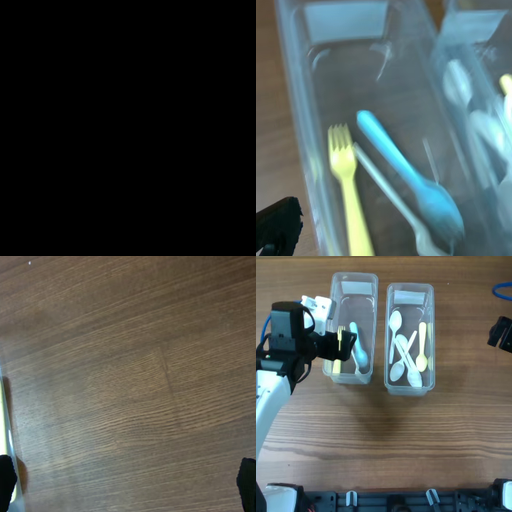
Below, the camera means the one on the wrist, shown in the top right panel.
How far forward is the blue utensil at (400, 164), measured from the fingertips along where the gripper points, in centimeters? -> Approx. 15.6 centimeters.
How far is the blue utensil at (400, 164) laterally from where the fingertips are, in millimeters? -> My estimate is 16 millimeters to the left.
